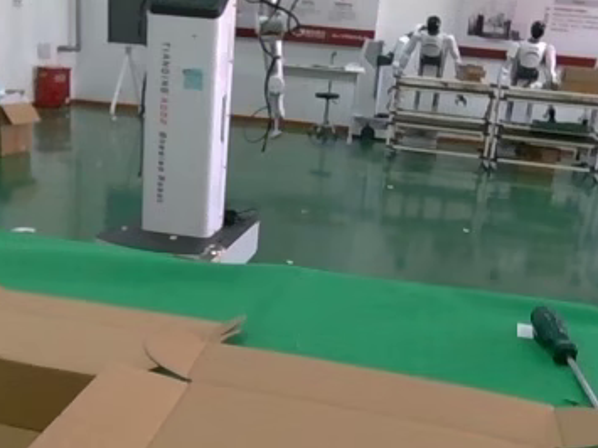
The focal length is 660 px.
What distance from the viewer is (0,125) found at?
5.102 m

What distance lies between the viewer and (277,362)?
452mm

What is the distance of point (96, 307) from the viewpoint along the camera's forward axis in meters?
0.666

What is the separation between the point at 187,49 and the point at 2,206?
1966mm

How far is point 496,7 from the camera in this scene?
21.345 ft

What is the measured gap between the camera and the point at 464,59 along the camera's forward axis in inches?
261.79

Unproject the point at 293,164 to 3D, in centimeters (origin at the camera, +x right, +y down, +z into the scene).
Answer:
(-4.2, -49.1, 552.8)

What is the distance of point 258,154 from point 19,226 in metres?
2.573

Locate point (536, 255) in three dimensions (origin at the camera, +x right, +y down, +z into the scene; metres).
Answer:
(1.354, 0.179, 3.742)

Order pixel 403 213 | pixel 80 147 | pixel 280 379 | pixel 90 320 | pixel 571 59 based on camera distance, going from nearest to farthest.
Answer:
pixel 280 379
pixel 90 320
pixel 403 213
pixel 80 147
pixel 571 59

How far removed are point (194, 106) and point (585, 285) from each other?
7.134 ft

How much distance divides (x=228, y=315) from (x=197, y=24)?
194.6 cm

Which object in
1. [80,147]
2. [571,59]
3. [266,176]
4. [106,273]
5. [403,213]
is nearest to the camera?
[106,273]

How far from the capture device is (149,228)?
262.6 centimetres

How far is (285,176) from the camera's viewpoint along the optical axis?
5.101 m

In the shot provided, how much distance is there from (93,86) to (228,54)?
5164mm

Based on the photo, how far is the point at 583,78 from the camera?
6.143 m

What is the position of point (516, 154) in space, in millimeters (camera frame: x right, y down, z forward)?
(2095, -670, 6381)

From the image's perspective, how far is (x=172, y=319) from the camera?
64.8cm

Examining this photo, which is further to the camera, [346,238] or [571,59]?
[571,59]

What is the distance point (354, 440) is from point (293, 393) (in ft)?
0.186

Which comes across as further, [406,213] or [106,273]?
[406,213]

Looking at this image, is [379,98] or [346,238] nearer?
[346,238]
